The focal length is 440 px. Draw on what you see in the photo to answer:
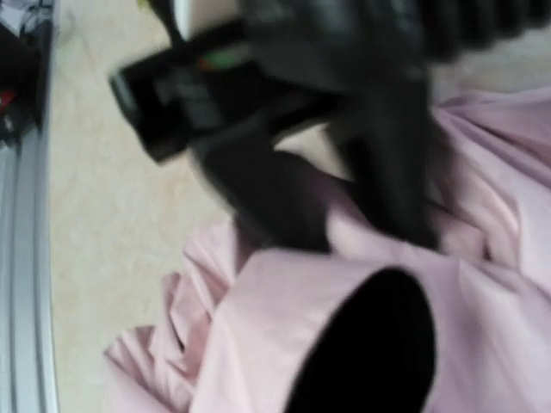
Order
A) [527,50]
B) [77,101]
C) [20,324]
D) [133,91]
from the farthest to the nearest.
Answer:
[77,101], [20,324], [527,50], [133,91]

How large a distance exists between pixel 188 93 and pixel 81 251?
210 millimetres

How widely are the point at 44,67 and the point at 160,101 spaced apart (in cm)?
40.8

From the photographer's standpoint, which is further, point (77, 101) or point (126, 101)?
point (77, 101)

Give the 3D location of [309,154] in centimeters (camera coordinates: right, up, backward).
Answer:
(2.1, 2.9, -23.7)

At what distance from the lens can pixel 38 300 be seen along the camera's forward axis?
0.935 ft

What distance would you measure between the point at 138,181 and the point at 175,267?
0.077m

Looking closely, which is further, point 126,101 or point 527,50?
point 527,50

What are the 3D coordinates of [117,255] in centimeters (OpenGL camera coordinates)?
(-9.7, -3.1, -26.9)

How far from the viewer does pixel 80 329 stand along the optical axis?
0.841ft

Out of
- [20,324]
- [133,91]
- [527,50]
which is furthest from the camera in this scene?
[20,324]

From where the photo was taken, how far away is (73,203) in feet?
1.024

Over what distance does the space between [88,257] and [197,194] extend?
91mm

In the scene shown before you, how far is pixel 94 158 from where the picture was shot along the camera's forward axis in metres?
0.324

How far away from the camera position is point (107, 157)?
0.317 meters

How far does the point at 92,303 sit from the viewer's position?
26.1cm

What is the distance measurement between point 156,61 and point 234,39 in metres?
0.022

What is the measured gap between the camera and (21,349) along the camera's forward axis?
27.2cm

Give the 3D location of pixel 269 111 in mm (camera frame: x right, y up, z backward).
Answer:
(-1, 26, -120)

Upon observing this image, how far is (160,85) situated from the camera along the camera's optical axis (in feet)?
0.371

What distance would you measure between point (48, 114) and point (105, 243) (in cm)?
19.0

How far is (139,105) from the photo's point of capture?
111 millimetres

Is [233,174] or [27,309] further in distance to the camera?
[27,309]
